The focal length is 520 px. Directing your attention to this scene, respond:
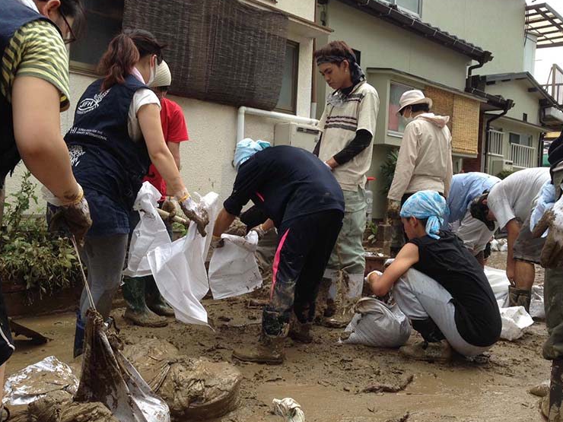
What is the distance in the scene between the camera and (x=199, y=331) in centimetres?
367

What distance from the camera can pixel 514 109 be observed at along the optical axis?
1680 cm

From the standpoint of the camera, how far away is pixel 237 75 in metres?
6.44

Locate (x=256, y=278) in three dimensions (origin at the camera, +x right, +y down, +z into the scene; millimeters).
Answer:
(-177, 483, 3725)

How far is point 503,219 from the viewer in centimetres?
431

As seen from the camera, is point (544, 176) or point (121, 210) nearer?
point (121, 210)

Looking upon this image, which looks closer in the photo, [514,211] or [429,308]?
[429,308]

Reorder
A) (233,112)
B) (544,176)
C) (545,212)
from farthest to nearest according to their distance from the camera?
(233,112) → (544,176) → (545,212)

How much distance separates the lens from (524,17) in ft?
54.4

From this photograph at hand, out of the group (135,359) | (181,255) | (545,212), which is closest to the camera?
(545,212)

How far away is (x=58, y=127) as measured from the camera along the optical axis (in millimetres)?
1324

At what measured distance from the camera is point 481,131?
15209 mm

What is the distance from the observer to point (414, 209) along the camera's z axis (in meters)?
3.41

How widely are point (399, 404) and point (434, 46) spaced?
11.6 meters

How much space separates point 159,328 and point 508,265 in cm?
299

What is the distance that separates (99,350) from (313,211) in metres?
1.61

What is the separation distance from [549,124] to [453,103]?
8256mm

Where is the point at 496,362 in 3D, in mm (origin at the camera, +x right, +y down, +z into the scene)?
(1398, 985, 3400)

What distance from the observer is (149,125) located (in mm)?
2633

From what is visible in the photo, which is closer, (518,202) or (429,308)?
(429,308)

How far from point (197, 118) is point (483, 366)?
4224 millimetres

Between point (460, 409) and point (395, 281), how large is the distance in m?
0.96

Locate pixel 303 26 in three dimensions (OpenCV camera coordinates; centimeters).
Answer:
(30, -257, 725)
